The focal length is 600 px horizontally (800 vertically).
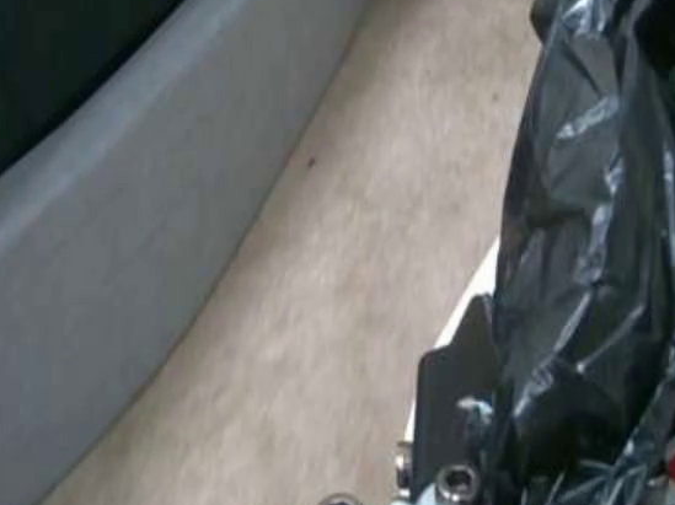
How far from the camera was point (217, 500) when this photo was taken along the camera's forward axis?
1.615ft

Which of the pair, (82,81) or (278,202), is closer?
(82,81)

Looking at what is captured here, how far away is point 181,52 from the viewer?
0.56 metres

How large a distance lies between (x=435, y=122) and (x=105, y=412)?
430mm

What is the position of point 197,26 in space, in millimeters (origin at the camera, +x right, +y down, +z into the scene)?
(-123, -153, 584)

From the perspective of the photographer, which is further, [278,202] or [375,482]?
[278,202]

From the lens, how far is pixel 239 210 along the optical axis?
663 millimetres

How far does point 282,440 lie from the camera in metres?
0.51

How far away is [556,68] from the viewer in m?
0.11

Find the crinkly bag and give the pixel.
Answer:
(593,242)

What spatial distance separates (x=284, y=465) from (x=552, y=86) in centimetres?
42.1

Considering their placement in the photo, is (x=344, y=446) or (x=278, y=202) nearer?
(x=344, y=446)

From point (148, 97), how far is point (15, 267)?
14.4 centimetres

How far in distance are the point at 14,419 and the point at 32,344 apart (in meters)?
0.05

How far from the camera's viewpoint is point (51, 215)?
0.48 metres

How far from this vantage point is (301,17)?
28.61 inches

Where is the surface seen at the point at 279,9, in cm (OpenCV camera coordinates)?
(-5.8, -19.5, 68.1)

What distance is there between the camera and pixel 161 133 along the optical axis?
21.52 inches
